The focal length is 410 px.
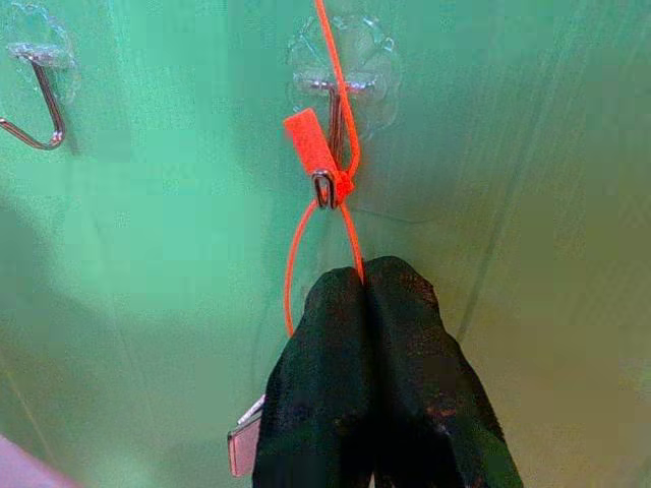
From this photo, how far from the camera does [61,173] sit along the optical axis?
128 millimetres

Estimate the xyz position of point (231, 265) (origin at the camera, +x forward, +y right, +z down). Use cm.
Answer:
(11.7, -2.7, 0.8)

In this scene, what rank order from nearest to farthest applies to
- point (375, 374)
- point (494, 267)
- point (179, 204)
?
point (375, 374), point (494, 267), point (179, 204)

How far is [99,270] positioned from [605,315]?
151 millimetres

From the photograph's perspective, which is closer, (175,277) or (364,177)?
(364,177)

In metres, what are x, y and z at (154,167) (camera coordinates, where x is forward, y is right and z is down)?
(0.112, -0.047, -0.020)

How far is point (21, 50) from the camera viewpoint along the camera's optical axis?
11.0 cm

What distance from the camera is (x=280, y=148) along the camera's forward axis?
93mm

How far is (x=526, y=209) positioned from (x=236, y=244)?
7.2cm

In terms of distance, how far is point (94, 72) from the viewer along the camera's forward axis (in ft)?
0.34

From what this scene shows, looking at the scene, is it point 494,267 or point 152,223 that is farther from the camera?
point 152,223

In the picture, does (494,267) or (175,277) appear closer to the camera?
(494,267)

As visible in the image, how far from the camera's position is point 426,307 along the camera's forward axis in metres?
0.08

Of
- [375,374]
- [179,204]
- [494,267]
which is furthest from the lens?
[179,204]

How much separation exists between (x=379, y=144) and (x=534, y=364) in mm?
64

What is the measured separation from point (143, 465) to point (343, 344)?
8.31 inches

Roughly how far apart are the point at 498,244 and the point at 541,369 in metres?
0.04

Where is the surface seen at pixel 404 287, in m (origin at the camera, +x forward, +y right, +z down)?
(0.087, 0.017, 0.010)

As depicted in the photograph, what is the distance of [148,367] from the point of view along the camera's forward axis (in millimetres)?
164

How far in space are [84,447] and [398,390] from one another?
0.26m

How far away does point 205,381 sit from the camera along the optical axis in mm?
152

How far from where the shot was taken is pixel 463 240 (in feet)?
0.29

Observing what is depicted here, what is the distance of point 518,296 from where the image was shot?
91mm
